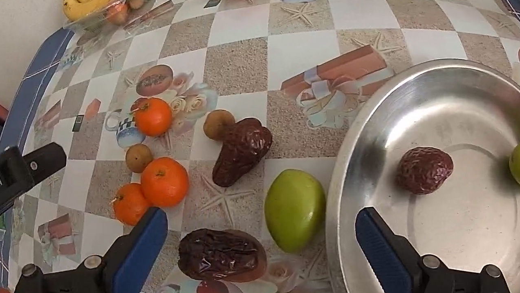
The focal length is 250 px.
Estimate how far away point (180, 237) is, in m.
0.185
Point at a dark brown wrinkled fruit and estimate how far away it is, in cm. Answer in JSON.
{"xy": [423, 169], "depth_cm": 13.2}
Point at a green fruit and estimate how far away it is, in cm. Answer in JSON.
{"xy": [296, 202], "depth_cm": 14.3}
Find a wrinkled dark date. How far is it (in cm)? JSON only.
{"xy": [232, 255], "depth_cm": 15.1}
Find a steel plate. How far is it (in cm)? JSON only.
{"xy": [459, 107], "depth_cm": 15.9}
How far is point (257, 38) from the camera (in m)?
0.236
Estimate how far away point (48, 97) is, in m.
0.335
